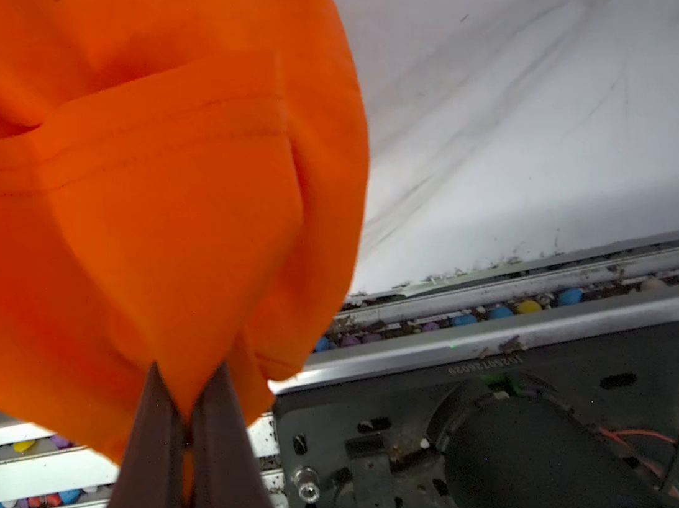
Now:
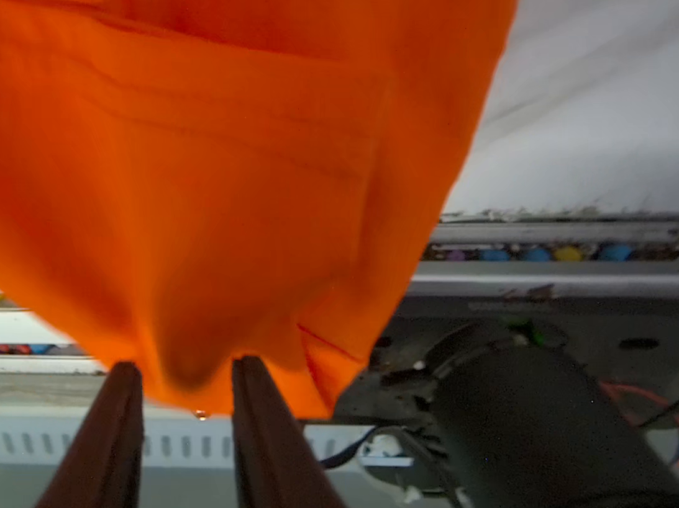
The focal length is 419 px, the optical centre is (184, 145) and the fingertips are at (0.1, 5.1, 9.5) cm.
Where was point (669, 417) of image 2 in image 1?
out of view
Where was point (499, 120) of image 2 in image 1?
[406, 201]
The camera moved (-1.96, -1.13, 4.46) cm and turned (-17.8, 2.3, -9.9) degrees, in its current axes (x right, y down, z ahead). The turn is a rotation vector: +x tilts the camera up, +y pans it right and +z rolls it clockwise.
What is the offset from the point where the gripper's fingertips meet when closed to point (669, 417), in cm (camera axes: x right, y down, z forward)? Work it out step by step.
Same point in image 1: out of view, so can't triangulate
Depth ≈ 18.7 cm
Right of the camera ≈ 21.7 cm
Down from the camera ≈ 11.4 cm
From the fingertips = (right, down, depth) - fingertips = (21.7, 11.4, 18.7) - (0.1, 5.1, 9.5) = (21.6, 6.3, 9.2) cm
Between the fingers? no
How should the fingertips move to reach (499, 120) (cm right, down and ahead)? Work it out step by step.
Same point in image 1: (406, 201)
Lens distortion: small
Corrected for the turn = (406, 201) rotated by (17.8, -2.3, 9.9) degrees = (382, 106)
Parallax in x = 382 - 499 = -117 px
Pixels from centre = 382 - 184 = 198 px
Depth = (focal length * move right - pixels from centre * move ahead) / parallax = (419 * (-1.96) - 198 * 4.46) / (-117) = (-821.24 - 883.08) / (-117) = -1704.32 / (-117) = 14.6 cm
Right of the camera = (x - centre x) * depth / focal length = (499 - 184) * 14.6 / 419 = 11.0 cm
Down from the camera = (y - centre y) * depth / focal length = (120 - 145) * 14.6 / 419 = -0.9 cm
From the fingertips = (right, down, depth) - fingertips = (11.0, -0.9, 14.6) - (0.1, 5.1, 9.5) = (10.9, -6.0, 5.1) cm
Between the fingers? no
